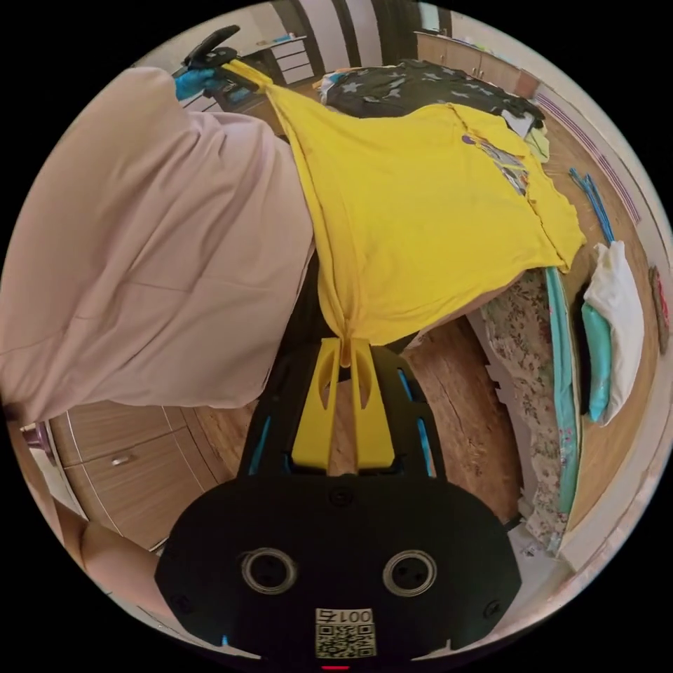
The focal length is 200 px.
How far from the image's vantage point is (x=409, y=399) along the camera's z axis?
7.8cm

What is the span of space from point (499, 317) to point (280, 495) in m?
0.606

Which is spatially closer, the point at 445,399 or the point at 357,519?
the point at 357,519

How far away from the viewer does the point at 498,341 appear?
448 mm

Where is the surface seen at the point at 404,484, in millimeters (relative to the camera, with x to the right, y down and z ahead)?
(19, 41, 46)

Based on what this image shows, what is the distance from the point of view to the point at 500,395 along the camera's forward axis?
0.657 metres

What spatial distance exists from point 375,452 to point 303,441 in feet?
0.084

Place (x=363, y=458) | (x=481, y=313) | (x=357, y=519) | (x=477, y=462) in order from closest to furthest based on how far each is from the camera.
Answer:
(x=357, y=519) → (x=363, y=458) → (x=481, y=313) → (x=477, y=462)

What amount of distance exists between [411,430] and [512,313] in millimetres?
525

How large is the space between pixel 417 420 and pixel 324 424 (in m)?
0.036

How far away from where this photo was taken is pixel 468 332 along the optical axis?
743 millimetres

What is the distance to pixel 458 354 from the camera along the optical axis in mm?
747

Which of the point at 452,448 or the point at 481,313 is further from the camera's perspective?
the point at 452,448

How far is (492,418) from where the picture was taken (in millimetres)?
707

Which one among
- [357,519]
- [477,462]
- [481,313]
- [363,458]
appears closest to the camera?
[357,519]

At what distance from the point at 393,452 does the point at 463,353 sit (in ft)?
2.806

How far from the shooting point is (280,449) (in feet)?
0.201

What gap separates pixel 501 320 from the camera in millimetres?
421

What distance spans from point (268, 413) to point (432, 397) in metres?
0.825

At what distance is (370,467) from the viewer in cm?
5.9

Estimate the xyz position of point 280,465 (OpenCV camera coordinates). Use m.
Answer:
(-0.019, 0.041, 0.056)

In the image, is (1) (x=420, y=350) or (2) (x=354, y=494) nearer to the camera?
(2) (x=354, y=494)

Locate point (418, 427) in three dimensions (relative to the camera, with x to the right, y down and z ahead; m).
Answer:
(0.030, 0.033, 0.068)
